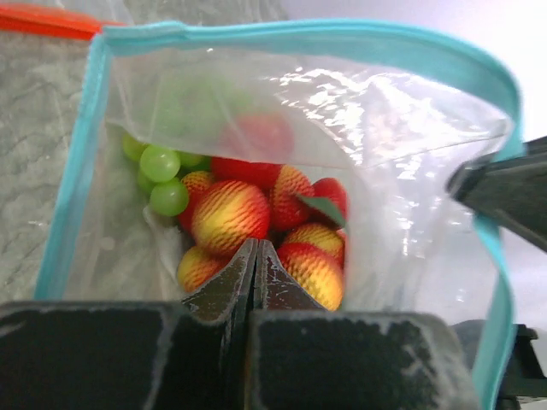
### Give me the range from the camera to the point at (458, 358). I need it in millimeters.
approx. 35 mm

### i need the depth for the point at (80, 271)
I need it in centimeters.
approx. 14.2 cm

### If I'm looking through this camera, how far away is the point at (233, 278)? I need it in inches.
approx. 3.9 in

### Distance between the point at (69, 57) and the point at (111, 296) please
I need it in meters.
approx. 0.123 m

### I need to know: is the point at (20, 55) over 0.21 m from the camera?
nope

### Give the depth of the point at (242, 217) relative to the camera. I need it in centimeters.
approx. 16.3 cm

